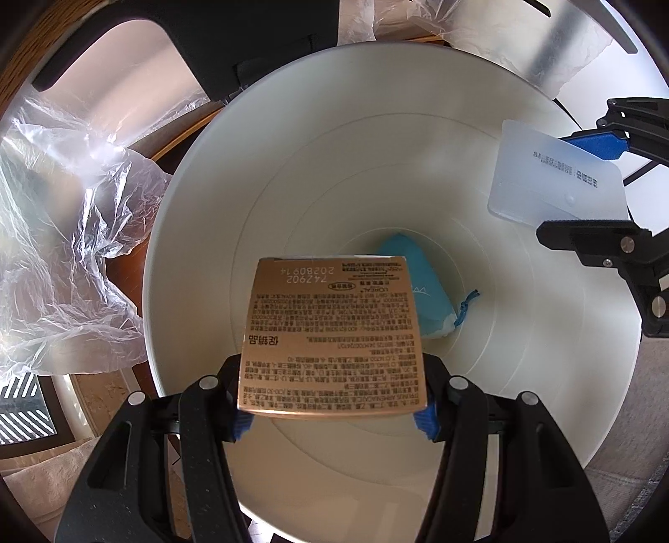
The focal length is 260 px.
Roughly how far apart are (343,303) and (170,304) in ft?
0.22

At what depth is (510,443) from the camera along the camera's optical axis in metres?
0.05

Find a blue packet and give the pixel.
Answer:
(418, 288)

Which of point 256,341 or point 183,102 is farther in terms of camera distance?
point 183,102

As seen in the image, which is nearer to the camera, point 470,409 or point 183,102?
point 470,409

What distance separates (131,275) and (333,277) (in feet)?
3.31

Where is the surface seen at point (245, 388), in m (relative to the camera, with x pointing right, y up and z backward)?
(-0.025, -0.033, -0.065)

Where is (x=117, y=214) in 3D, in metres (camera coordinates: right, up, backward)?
(-0.342, 0.093, -0.294)

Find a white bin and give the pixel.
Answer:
(293, 167)

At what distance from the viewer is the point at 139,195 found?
1.117 ft

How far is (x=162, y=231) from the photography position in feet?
0.26

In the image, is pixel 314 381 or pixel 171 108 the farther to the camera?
pixel 171 108

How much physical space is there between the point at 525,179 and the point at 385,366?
0.10 meters

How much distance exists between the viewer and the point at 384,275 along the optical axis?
0.08m

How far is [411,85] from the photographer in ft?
0.33

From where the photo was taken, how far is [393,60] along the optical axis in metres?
0.09

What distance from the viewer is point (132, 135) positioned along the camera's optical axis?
38.8cm

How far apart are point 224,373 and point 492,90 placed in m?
0.19

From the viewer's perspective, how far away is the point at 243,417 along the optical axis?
6.8cm

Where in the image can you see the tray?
[556, 176]

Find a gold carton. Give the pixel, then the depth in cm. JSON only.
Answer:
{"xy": [333, 338], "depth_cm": 7.2}
